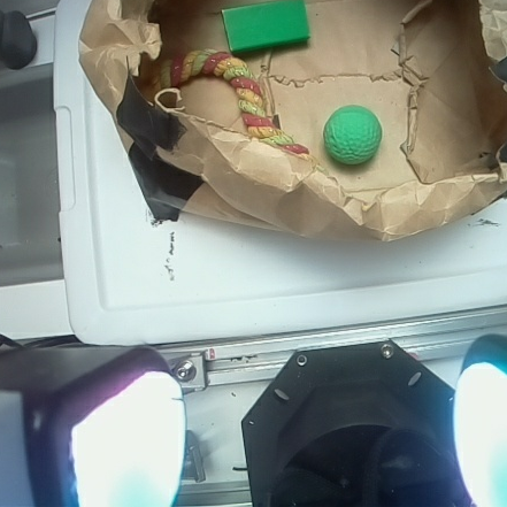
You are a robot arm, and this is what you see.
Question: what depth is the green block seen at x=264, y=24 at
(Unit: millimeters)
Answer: 279 millimeters

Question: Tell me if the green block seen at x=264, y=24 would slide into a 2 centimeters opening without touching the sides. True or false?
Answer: false

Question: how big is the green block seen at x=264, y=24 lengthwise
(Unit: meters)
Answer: 0.062 meters

